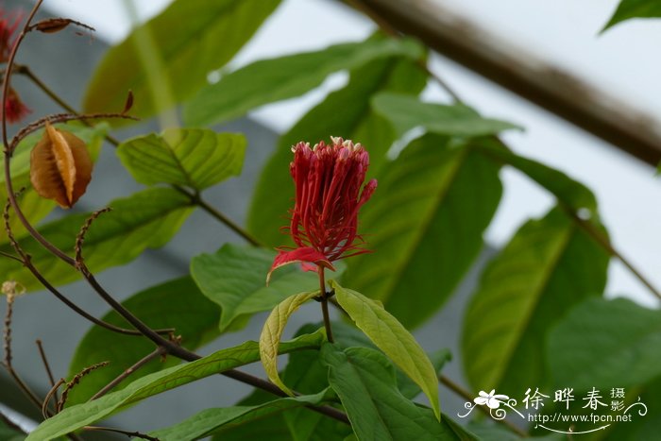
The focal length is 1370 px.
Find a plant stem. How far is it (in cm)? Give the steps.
Pixel: (218, 215)
Endpoints: (173, 185), (260, 245)
Size in pixels = √((260 − 173)² + (245 − 185)²) = 106 px
Physical size ≈ 4.5 cm
Distance from the camera = focal length × physical size / size in pixels = 1370 × 4.5 / 106 = 58.2 cm
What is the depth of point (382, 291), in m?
0.73
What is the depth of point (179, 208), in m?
0.56
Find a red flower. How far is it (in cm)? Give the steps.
Pixel: (327, 203)
Endpoints: (312, 269), (341, 138)
Size in pixels = √((341 − 312)² + (269 − 138)²) = 134 px
Physical size ≈ 4.1 cm
Distance from the camera = focal length × physical size / size in pixels = 1370 × 4.1 / 134 = 41.9 cm
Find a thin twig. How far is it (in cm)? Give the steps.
Pixel: (129, 372)
Endpoints: (90, 400), (163, 347)
Size in pixels = √((163 − 90)² + (400 − 347)²) = 90 px
Physical size ≈ 2.8 cm
Distance from the camera = focal length × physical size / size in pixels = 1370 × 2.8 / 90 = 42.6 cm
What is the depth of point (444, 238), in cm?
74.5
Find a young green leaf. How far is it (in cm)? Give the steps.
Pixel: (286, 77)
Endpoints: (184, 111), (411, 40)
Size in pixels = √((411 − 184)² + (111 − 40)²) = 238 px
Physical size ≈ 11.3 cm
Distance from the camera = focal length × physical size / size in pixels = 1370 × 11.3 / 238 = 65.0 cm
